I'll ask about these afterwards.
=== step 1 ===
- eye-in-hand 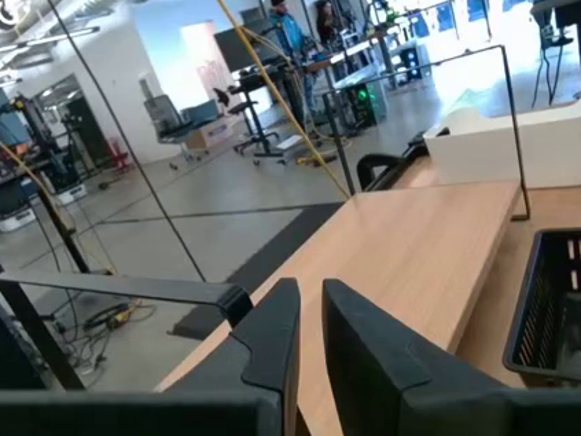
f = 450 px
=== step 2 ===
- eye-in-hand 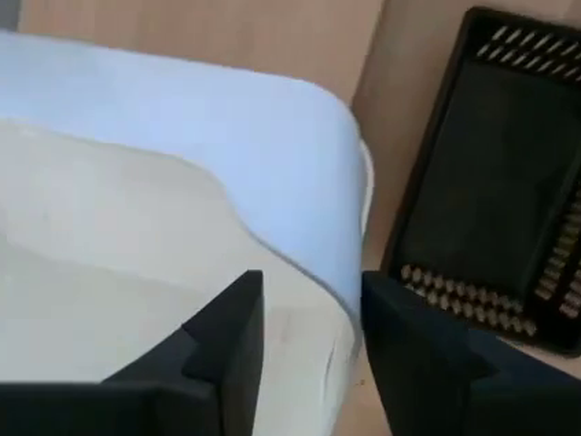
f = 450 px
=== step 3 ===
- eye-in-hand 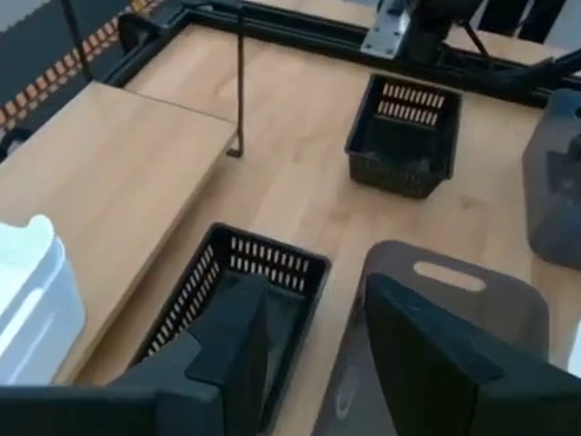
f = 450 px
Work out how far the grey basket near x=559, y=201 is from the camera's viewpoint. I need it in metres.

Roughly 0.42 meters.

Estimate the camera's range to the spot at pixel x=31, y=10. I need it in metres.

Around 2.34 meters.

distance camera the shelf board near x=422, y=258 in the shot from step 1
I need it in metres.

About 0.40 meters from the camera.

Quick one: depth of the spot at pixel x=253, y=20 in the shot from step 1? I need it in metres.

4.72 meters, roughly.

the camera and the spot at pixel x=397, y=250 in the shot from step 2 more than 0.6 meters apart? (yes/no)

no

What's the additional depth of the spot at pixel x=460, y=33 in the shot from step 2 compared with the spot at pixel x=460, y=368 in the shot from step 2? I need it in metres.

Close to 0.16 meters.

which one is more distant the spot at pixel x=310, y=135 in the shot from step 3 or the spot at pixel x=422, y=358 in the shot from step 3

The spot at pixel x=310, y=135 in the shot from step 3, I'd say.

